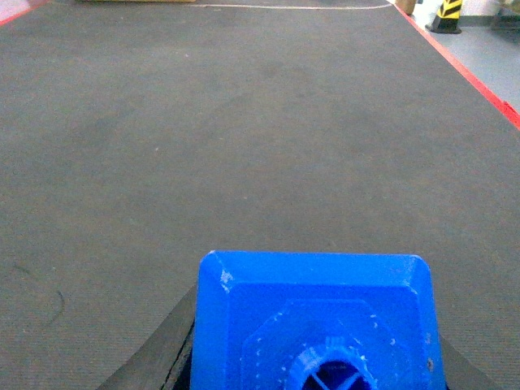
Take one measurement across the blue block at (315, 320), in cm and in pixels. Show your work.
Actual size ≈ 4.6 cm
Endpoints: (195, 320), (435, 320)
Apparent size = 435 - 195 = 240 px
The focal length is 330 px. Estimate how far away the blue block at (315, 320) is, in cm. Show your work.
Distance = focal length × actual size / apparent size = 330 × 4.6 / 240 = 6.3 cm
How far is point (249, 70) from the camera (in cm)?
77.3
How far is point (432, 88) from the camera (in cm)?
70.7
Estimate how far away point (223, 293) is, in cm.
6.1
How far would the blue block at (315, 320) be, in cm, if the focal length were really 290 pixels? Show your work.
Distance = focal length × actual size / apparent size = 290 × 4.6 / 240 = 5.6 cm
